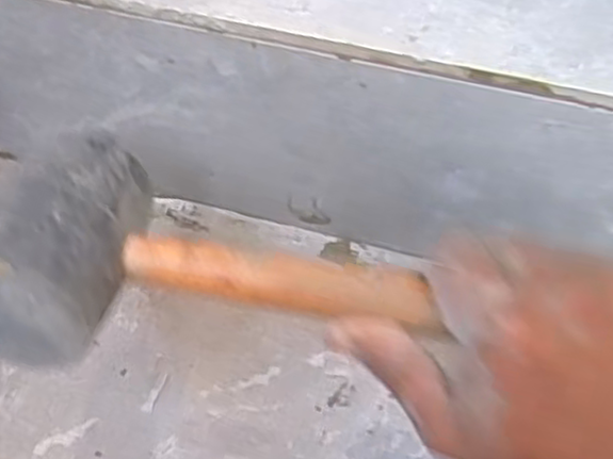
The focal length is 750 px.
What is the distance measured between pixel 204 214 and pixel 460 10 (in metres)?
0.206

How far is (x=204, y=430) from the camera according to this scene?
423 mm

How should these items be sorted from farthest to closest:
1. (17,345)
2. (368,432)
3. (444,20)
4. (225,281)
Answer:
(368,432), (444,20), (225,281), (17,345)

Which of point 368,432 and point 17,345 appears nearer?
point 17,345

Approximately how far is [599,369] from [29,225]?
0.680 feet

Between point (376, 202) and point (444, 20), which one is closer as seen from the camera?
point (444, 20)

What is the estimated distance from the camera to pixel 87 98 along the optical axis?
0.438m

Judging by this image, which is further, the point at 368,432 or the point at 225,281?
the point at 368,432

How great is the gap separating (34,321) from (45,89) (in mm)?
210

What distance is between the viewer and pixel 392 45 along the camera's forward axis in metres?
0.360

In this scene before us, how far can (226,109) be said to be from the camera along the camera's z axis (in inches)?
16.39

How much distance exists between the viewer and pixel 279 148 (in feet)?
1.430

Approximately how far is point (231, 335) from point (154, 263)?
15.1cm

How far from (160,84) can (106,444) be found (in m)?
0.203

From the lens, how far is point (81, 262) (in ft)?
0.933

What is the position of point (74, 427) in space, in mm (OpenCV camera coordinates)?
(-132, 112, 416)

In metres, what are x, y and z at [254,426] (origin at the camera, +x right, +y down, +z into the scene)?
(-0.031, 0.110, 0.427)

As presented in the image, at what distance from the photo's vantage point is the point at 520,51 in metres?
0.364

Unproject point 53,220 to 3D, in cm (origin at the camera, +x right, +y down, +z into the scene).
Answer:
(-9.9, -0.3, 28.5)

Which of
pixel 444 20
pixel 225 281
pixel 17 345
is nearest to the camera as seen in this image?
pixel 17 345

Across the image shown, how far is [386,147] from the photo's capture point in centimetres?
41.5

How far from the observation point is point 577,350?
265 mm

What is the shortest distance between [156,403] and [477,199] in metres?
0.212
